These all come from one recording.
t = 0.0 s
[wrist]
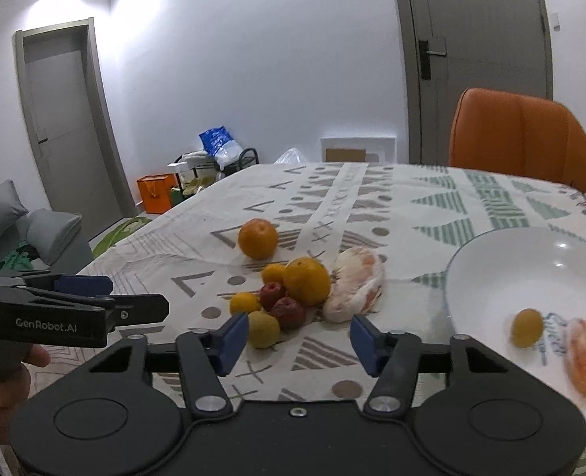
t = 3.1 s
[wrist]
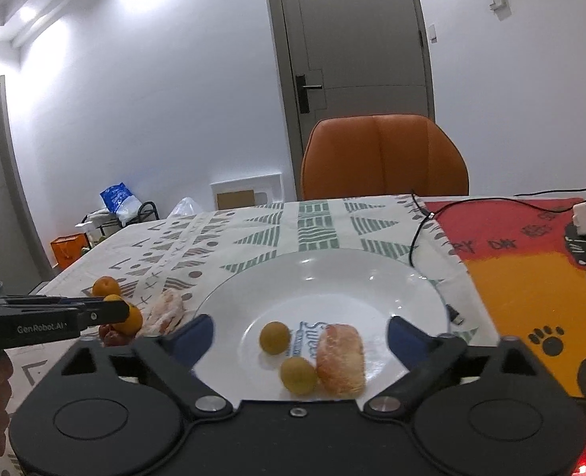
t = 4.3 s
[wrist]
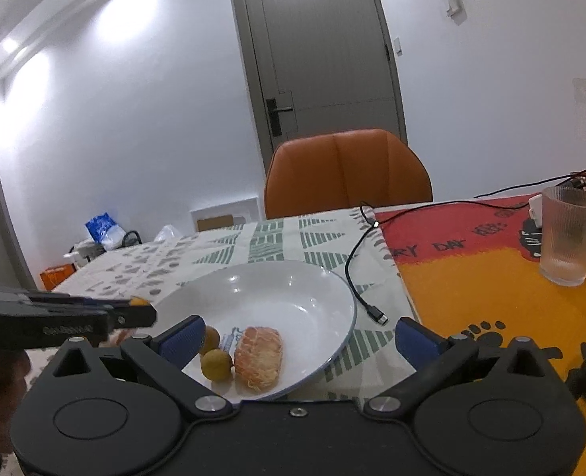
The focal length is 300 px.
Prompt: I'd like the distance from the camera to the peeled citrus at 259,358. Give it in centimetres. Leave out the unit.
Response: 22.0

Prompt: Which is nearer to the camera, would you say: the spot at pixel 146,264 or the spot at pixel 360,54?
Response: spot at pixel 146,264

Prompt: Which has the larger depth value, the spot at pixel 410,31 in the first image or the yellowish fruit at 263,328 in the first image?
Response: spot at pixel 410,31 in the first image

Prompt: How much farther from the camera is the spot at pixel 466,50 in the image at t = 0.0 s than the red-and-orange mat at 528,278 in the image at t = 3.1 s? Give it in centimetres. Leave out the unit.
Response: 87.7

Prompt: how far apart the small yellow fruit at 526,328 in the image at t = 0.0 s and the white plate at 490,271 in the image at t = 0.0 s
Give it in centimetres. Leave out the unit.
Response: 6.6

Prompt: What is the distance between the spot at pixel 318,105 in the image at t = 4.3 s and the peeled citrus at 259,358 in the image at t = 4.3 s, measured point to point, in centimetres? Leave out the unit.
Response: 166.1

